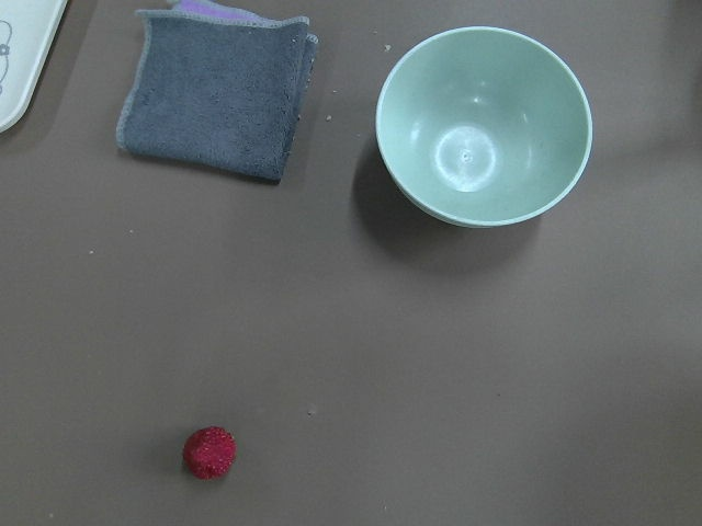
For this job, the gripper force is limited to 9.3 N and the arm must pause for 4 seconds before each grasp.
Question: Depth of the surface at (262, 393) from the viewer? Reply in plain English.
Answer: The distance between the camera and the surface at (262, 393) comes out to 0.342 meters.

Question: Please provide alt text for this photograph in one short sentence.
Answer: A pale green bowl, a blue-grey cloth and a small red berry-like object rest on a grey-brown surface.

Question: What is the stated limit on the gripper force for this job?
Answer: 9.3 N

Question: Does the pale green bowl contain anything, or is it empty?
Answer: The pale green bowl is empty.

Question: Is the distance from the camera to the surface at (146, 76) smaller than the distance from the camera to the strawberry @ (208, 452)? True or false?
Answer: False.

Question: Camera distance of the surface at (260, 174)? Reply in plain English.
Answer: By my estimate, the surface at (260, 174) is 0.363 meters from the camera.

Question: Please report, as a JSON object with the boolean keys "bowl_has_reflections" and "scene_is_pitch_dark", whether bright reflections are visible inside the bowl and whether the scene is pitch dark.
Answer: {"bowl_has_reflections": true, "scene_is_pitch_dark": false}

